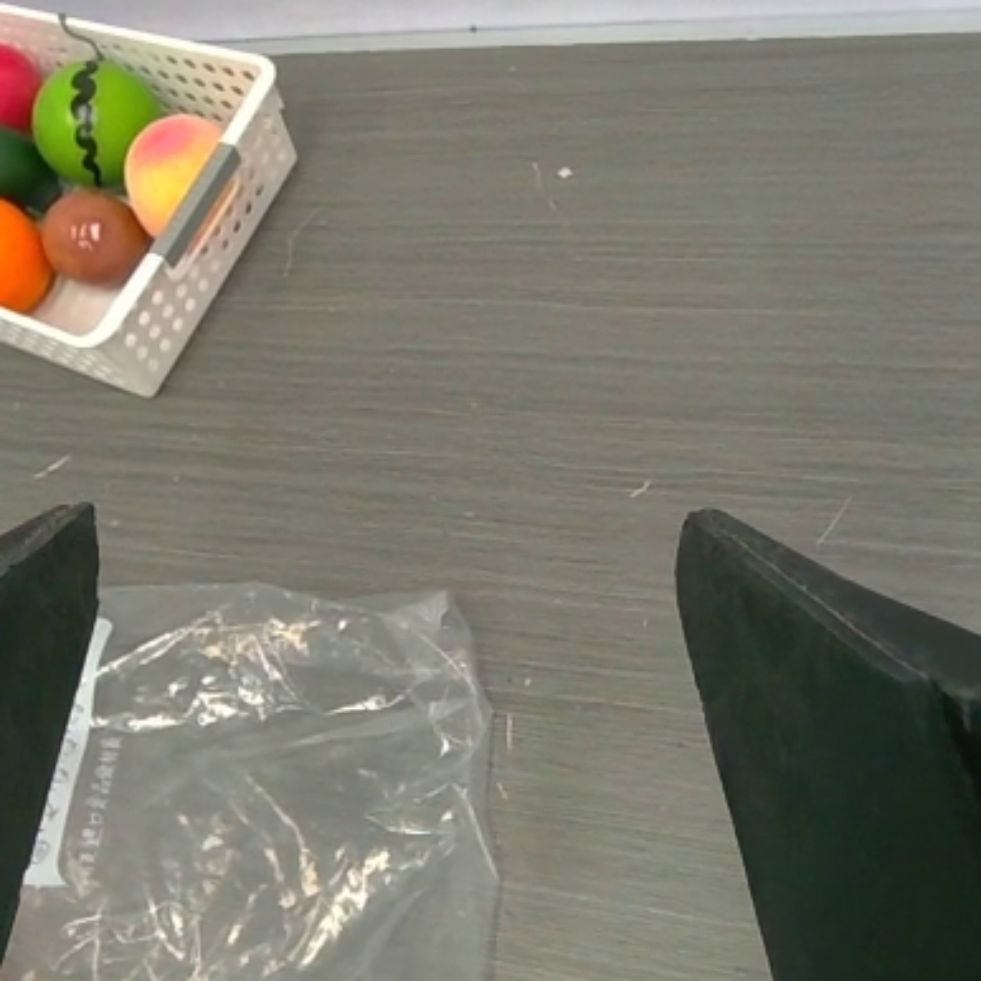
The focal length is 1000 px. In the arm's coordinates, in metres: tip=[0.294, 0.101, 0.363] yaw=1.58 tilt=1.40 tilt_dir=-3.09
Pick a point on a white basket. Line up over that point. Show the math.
White basket: pixel (120, 335)
Where the gripper would land: (571, 828)
Gap right in the picture ≈ -0.215 m
Gap up in the picture ≈ 0.244 m
Picture right, in the arm's axes = (cos(yaw), sin(yaw)) = (cos(1.58), sin(1.58)) = (-0.009, 1.000)
Picture up, in the arm's axes = (-sin(yaw), cos(yaw)) = (-1.000, -0.009)
Move = gap right * picture right + gap up * picture up = -0.215 * (-0.009, 1.000) + 0.244 * (-1.000, -0.009) = (-0.242, -0.217) m
Goal = tip + move = (0.294, 0.101) + (-0.242, -0.217) = (0.052, -0.116) m
Length of the move = sqrt((-0.242)^2 + (-0.217)^2) = 0.325 m
Lined up before the move (within 0.02 m)? 0.325 >= 0.02, so no
